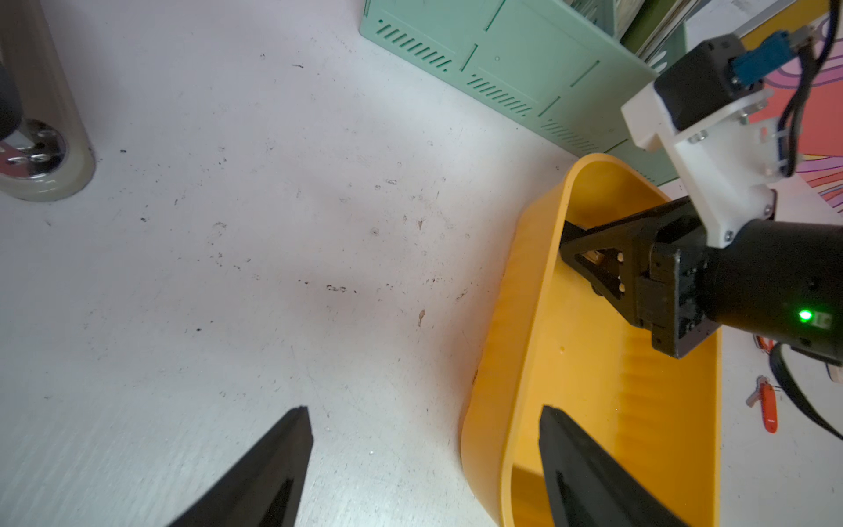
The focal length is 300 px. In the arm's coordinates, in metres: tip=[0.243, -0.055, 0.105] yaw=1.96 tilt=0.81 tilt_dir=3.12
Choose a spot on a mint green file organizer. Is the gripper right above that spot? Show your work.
Mint green file organizer: at (522, 53)
Going straight down, the gripper lands at: (363, 386)
Offset right in the image ≈ 0.094 m
Offset up in the image ≈ 0.214 m
Image right, in the arm's axes = (cos(yaw), sin(yaw)) = (cos(1.96), sin(1.96)) = (-0.379, 0.925)
Image up, in the arm's axes = (-sin(yaw), cos(yaw)) = (-0.925, -0.379)
Move = offset right * image right + offset up * image up = 0.094 * (-0.379, 0.925) + 0.214 * (-0.925, -0.379) = (-0.234, 0.006) m
Goal = tip + move = (0.243, -0.055) + (-0.234, 0.006) = (0.009, -0.049) m
Distance to move = sqrt((-0.234)^2 + 0.006^2) = 0.234 m
Lined up (within 0.02 m)? 0.234 >= 0.02, so no
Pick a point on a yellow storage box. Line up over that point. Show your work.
Yellow storage box: at (566, 355)
Going straight down, the gripper lands at: (363, 386)
Offset right in the image ≈ 0.164 m
Offset up in the image ≈ 0.014 m
Image right, in the arm's axes = (cos(yaw), sin(yaw)) = (cos(1.96), sin(1.96)) = (-0.379, 0.925)
Image up, in the arm's axes = (-sin(yaw), cos(yaw)) = (-0.925, -0.379)
Move = offset right * image right + offset up * image up = 0.164 * (-0.379, 0.925) + 0.014 * (-0.925, -0.379) = (-0.075, 0.146) m
Goal = tip + move = (0.243, -0.055) + (-0.075, 0.146) = (0.168, 0.091) m
Distance to move = sqrt((-0.075)^2 + 0.146^2) = 0.164 m
Lined up before moving (within 0.02 m)? 0.164 >= 0.02, so no
